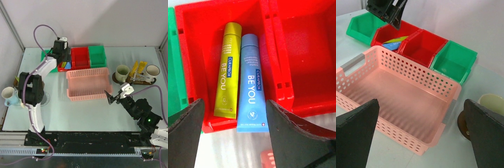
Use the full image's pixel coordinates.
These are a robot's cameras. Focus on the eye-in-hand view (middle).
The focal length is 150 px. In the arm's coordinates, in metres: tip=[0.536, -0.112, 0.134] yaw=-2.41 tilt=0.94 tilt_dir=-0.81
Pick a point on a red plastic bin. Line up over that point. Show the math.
Red plastic bin: pixel (195, 52)
Where the gripper would land: (237, 101)
Offset right in the image ≈ -0.061 m
Offset up in the image ≈ 0.072 m
Image right, in the arm's axes = (cos(yaw), sin(yaw)) = (cos(-2.41), sin(-2.41)) = (-0.744, -0.668)
Image up, in the arm's axes = (-sin(yaw), cos(yaw)) = (0.668, -0.744)
Move = offset right · image right + offset up · image up = -0.061 · (-0.744, -0.668) + 0.072 · (0.668, -0.744) = (0.093, -0.013) m
New position = tip + move = (0.536, -0.112) + (0.093, -0.013) = (0.629, -0.125) m
Distance to move = √(0.093² + (-0.013)²) = 0.094 m
Lined up before moving (within 0.02 m)? 0.094 ≥ 0.02, so no
